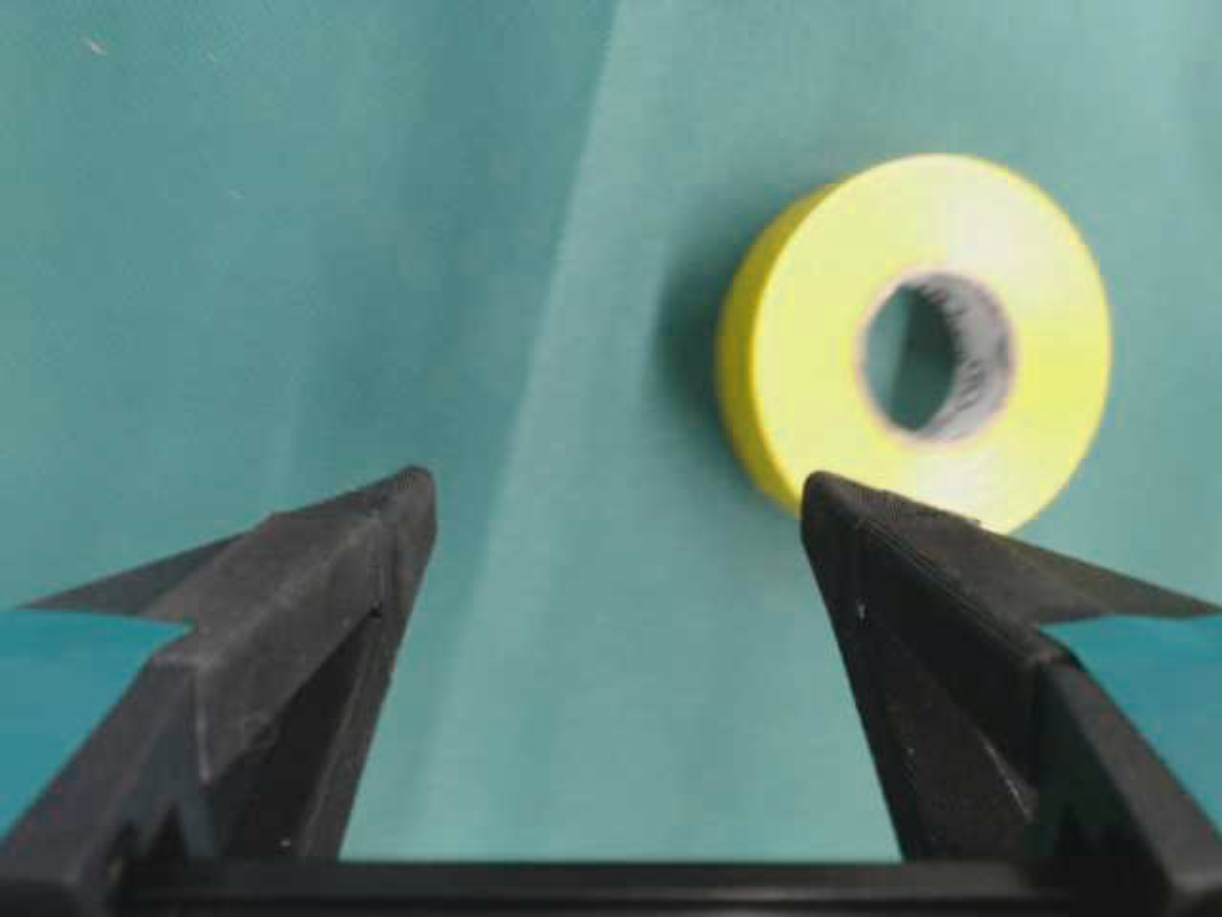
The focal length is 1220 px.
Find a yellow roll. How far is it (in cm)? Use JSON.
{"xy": [951, 228], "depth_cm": 22.6}
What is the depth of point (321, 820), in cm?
12.6
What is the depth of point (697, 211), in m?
0.234
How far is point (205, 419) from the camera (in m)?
0.212
